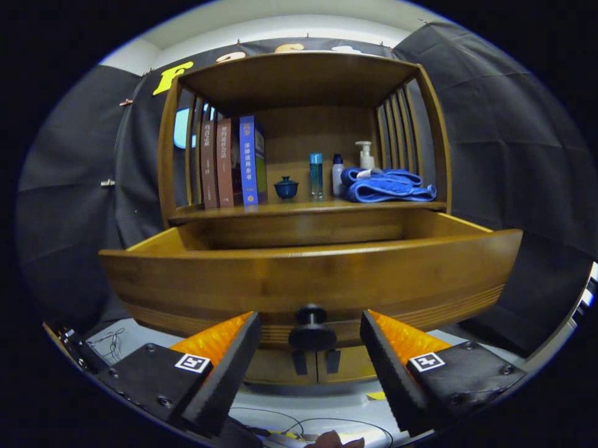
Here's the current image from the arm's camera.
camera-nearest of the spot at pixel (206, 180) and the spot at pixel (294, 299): the spot at pixel (294, 299)
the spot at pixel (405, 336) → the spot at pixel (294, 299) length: 8.9 centimetres
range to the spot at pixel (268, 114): 61.0 centimetres
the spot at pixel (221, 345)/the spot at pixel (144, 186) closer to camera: the spot at pixel (221, 345)
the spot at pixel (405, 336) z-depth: 8.9 centimetres
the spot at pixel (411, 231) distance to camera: 37.1 centimetres
